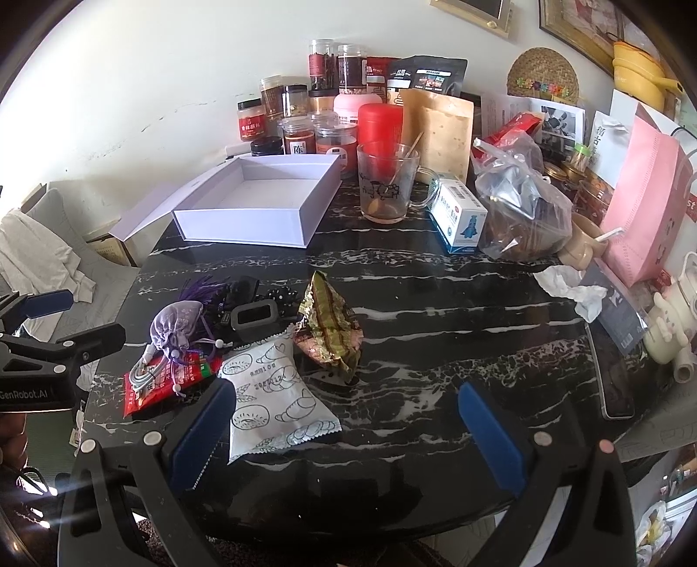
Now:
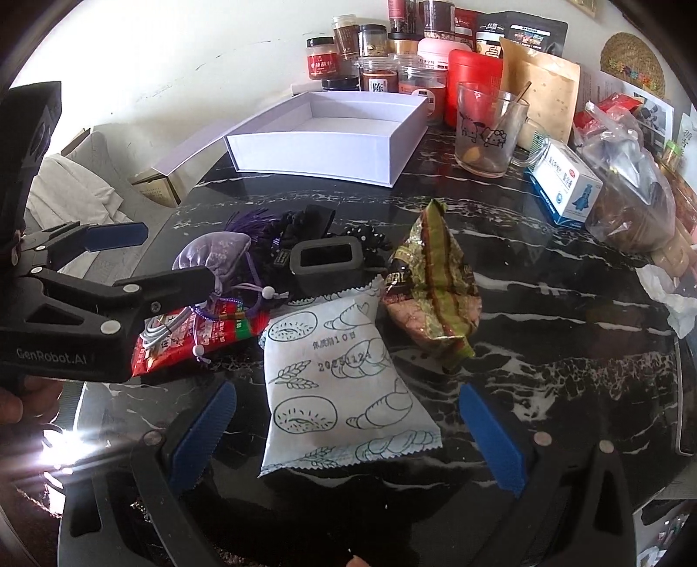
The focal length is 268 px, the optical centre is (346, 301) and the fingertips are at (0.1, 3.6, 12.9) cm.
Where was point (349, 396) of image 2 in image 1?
[275, 402]
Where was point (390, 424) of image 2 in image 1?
[302, 417]
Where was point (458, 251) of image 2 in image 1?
[340, 301]
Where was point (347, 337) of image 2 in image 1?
[270, 366]
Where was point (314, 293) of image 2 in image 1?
[250, 340]
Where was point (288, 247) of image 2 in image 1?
[229, 310]
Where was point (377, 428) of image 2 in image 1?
[295, 420]
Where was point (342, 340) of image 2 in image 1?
[268, 369]
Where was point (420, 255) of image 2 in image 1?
[312, 308]
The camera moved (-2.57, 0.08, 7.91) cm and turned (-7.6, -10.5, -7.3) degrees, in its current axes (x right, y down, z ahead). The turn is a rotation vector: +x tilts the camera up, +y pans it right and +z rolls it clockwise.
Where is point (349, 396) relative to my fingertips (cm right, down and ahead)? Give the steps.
Same point in image 1: (275, 402)
Lens distortion: too large to triangulate
Estimated depth ≈ 11.5 cm
Right of the camera ≈ 0.1 cm
Down from the camera ≈ 4.3 cm
From the fingertips = (right, down, depth) - fingertips = (0.1, 4.3, 11.5) - (0.1, 3.6, 12.9) = (0.0, 0.7, -1.4) cm
Between the fingers? yes
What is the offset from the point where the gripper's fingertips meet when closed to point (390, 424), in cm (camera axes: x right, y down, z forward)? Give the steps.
Same point in image 1: (302, 417)
Lens distortion: small
With the camera's turn undone = (302, 417) rotated by (7.6, 10.5, 7.3) degrees = (341, 372)
Parallax in y = 372 - 424 = -52 px
Pixels from centre = 372 - 301 = 71 px
Depth = (focal length * move down - pixels from centre * move ahead) / parallax = (268 * 0.08 - 71 * 7.91) / (-52) = (21.44 - 561.61) / (-52) = -540.17 / (-52) = 10.4 cm
Right of the camera ≈ 1.8 cm
Down from the camera ≈ 5.2 cm
From the fingertips = (right, down, depth) - fingertips = (1.8, 5.2, 10.4) - (0.1, 3.6, 12.9) = (1.7, 1.6, -2.5) cm
Between the fingers? maybe
